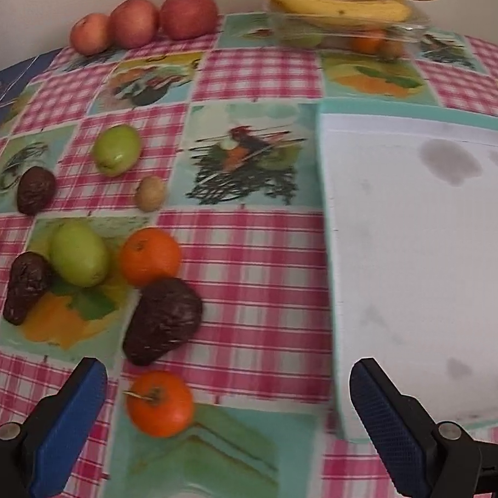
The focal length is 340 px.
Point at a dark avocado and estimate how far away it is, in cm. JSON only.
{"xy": [163, 320], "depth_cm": 17.2}
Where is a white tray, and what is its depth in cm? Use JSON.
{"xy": [464, 267], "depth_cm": 18.1}
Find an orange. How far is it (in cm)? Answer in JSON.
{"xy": [160, 402], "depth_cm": 15.3}
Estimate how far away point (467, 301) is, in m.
0.172
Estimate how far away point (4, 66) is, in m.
0.481
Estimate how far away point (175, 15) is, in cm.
33.2
